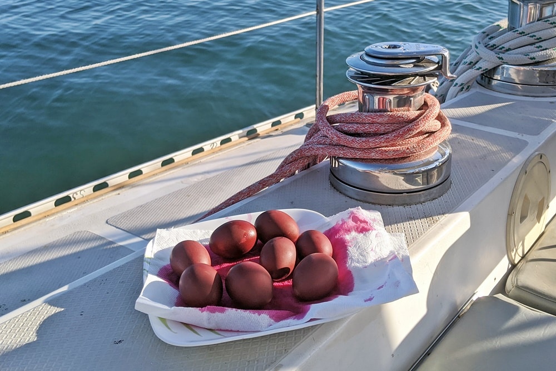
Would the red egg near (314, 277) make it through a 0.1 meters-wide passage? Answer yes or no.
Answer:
yes
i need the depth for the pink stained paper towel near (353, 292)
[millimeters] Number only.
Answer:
894
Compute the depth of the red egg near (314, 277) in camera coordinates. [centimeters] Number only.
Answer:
88.3
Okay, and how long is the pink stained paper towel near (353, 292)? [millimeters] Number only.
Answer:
295
